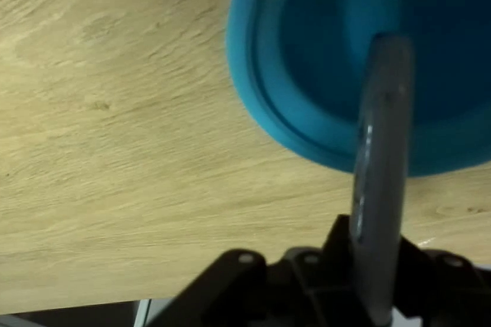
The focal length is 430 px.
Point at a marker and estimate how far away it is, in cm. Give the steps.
Location: (384, 135)
Endpoints: (354, 178), (405, 183)
Size in pixels = √((405 - 354)² + (183 - 178)²) = 51 px
Real size ≈ 1.4 cm
Depth = focal length · real size / size in pixels = 430 · 1.4 / 51 = 11.8 cm
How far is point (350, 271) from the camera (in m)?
0.13
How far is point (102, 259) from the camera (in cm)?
42.3
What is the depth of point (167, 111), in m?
0.24
